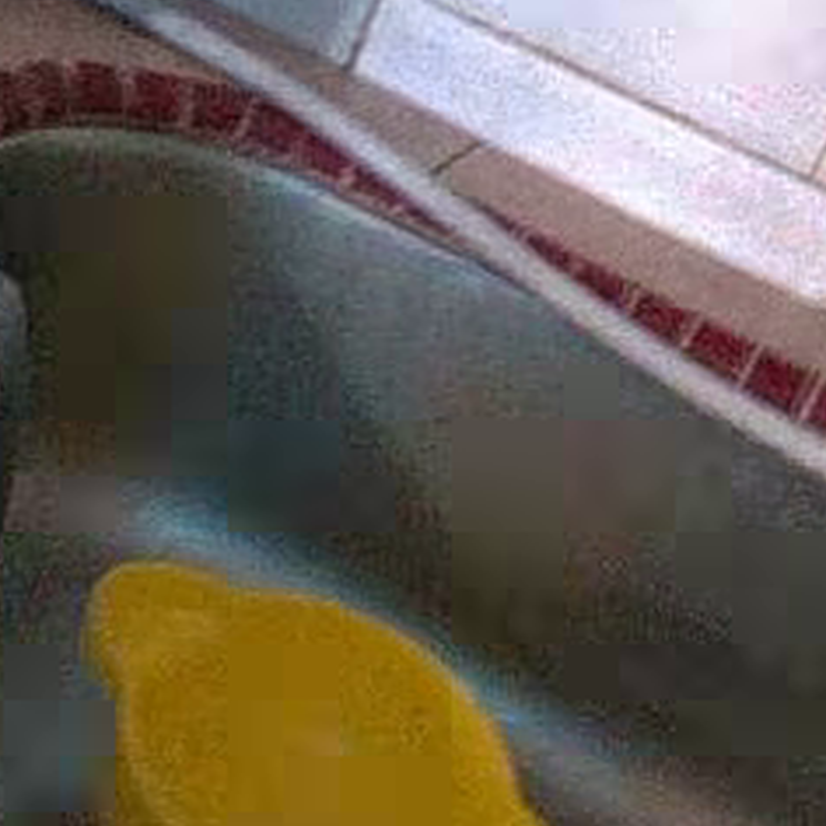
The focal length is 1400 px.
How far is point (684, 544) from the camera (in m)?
0.390
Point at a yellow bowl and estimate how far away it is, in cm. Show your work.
Pixel: (309, 796)
Endpoints: (98, 795), (513, 768)
Apparent size = √((513 − 98)² + (795 − 768)²) = 416 px
Actual size ≈ 10.4 cm
Distance from the camera = focal length × actual size / apparent size = 1400 × 10.4 / 416 = 35.0 cm
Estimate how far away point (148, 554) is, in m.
0.422
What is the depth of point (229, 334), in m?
0.422
